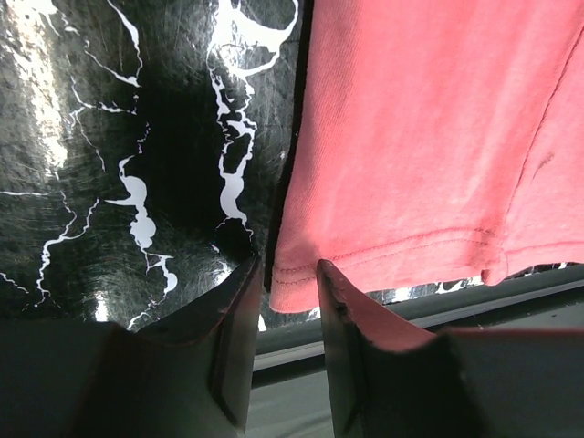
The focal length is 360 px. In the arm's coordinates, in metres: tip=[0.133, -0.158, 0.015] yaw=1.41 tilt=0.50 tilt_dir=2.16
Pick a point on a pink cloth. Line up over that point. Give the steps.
Pink cloth: pixel (439, 172)
Where the gripper would land: (286, 264)
Offset right in the image ~ 0.074 m
Offset up in the image ~ 0.032 m
Image right, in the arm's axes = (cos(yaw), sin(yaw)) = (cos(1.41), sin(1.41)) = (0.160, 0.987)
Image up, in the arm's axes = (-sin(yaw), cos(yaw)) = (-0.987, 0.160)
Move = offset right * image right + offset up * image up = 0.074 * (0.160, 0.987) + 0.032 * (-0.987, 0.160) = (-0.020, 0.078) m
New position = tip + move = (0.133, -0.158) + (-0.020, 0.078) = (0.113, -0.080) m
Length of the move = sqrt((-0.020)**2 + 0.078**2) = 0.081 m
Lined up before moving (within 0.02 m)? 0.081 >= 0.02, so no
